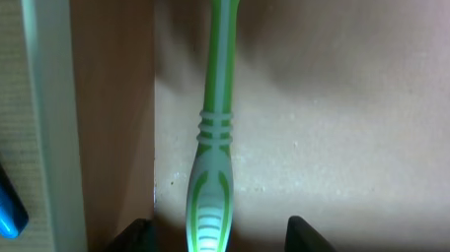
How far are the tips of the gripper jaws from the green toothbrush?
Answer: Roughly 0.4 inches
